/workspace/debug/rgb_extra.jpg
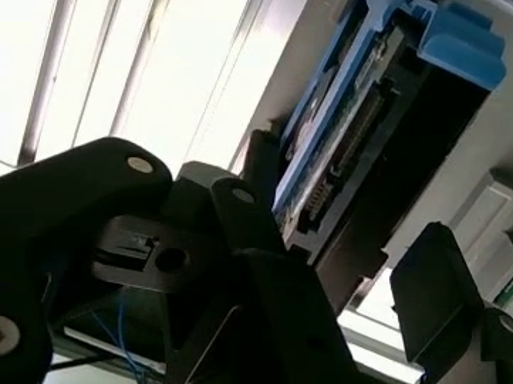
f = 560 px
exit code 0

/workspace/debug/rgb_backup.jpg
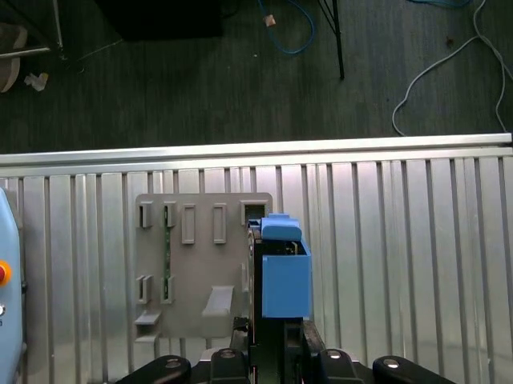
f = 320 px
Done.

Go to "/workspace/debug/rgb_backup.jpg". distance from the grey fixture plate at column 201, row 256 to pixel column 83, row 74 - 1.208 meters
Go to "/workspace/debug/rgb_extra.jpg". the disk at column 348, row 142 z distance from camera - 0.121 meters
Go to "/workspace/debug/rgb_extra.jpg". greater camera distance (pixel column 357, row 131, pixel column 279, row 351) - Pixel column 357, row 131
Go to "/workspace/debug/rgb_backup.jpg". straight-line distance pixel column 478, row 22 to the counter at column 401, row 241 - 1.435 meters
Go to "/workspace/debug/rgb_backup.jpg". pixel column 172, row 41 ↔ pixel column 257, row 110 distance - 0.461 meters
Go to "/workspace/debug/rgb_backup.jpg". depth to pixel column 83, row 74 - 1.306 meters
